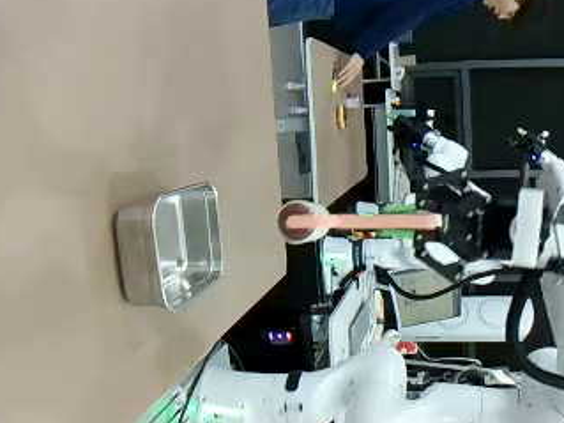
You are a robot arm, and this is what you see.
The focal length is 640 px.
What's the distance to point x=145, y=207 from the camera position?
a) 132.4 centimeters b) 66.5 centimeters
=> b)
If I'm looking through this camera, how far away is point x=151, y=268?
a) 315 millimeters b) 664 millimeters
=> b)
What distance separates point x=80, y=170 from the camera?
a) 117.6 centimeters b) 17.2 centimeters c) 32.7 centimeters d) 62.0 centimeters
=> d)
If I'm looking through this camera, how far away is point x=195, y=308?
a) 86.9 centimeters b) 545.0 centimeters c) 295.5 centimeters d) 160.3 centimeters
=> a)
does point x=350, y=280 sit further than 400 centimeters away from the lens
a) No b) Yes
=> a)
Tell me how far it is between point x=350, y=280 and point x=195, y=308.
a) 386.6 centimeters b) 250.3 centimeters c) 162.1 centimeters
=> c)
